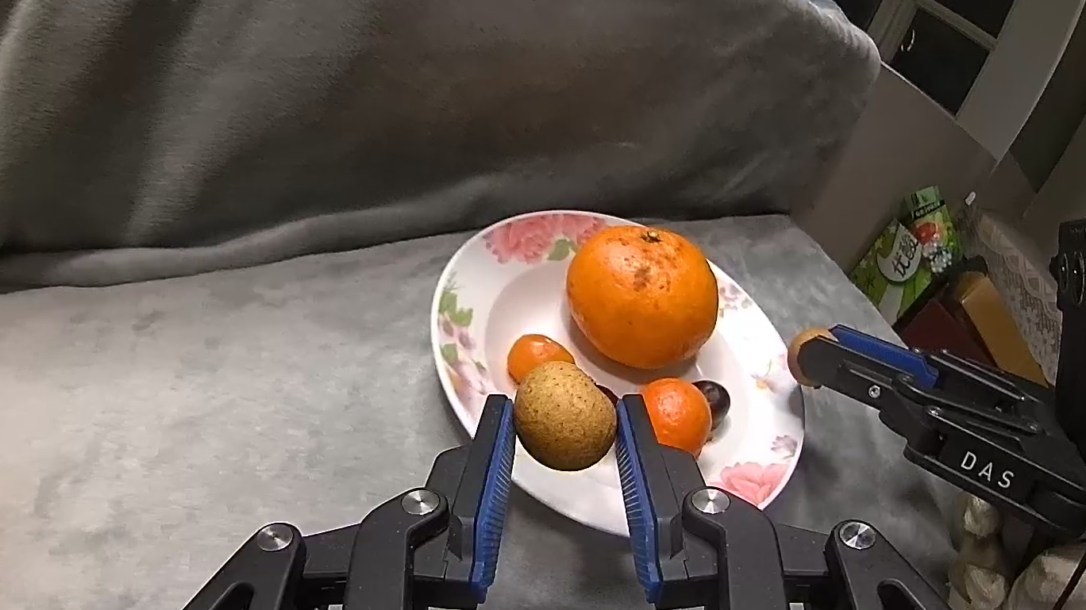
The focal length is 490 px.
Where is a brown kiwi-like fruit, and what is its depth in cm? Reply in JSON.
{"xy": [565, 427], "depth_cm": 10.8}
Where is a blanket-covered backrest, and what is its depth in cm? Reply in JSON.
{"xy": [337, 59], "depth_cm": 16.8}
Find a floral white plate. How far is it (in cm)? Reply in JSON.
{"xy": [468, 384], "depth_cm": 17.3}
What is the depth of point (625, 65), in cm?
24.7
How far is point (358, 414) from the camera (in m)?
0.175
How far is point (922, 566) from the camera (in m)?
0.179
